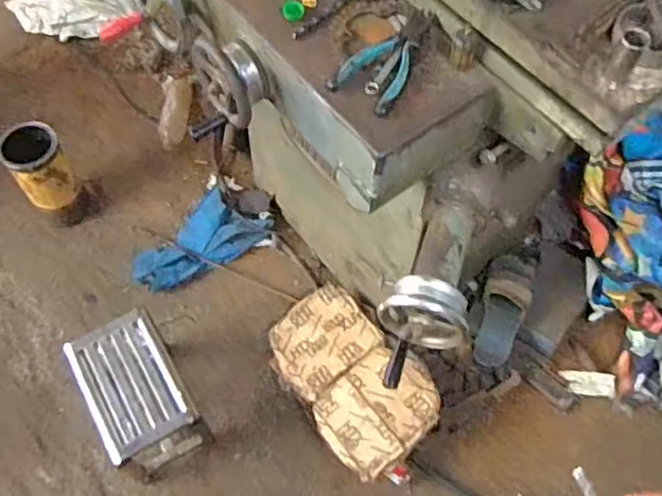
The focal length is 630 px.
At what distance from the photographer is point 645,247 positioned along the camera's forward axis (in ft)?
4.163

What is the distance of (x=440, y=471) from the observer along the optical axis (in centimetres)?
145.9

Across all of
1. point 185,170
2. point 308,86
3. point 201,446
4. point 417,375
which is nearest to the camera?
point 308,86

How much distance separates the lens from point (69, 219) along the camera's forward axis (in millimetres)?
1829

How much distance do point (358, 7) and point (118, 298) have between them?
102.1 centimetres

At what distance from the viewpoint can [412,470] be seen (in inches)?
57.11

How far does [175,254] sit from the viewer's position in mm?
1683

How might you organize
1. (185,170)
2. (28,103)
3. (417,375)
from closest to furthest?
(417,375) → (185,170) → (28,103)

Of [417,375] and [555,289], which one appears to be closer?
[417,375]

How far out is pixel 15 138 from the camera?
5.127ft

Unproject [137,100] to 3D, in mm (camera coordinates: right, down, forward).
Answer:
(-606, -463, 1983)

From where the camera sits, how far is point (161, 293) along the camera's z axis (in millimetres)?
1666

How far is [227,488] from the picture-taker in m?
1.445

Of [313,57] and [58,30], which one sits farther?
[58,30]

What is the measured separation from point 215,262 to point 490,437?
0.820m

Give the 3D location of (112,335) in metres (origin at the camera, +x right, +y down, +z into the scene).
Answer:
(-0.459, 0.184, 1.334)

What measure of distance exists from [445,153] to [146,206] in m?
1.064

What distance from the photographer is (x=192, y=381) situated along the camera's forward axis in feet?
5.115

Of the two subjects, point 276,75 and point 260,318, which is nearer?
point 276,75

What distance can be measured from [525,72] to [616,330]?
94.8 cm

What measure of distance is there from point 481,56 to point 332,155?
0.249m

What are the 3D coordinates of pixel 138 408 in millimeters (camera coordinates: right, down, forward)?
(-391, 327, 1287)

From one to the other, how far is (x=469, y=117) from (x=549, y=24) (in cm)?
16.8
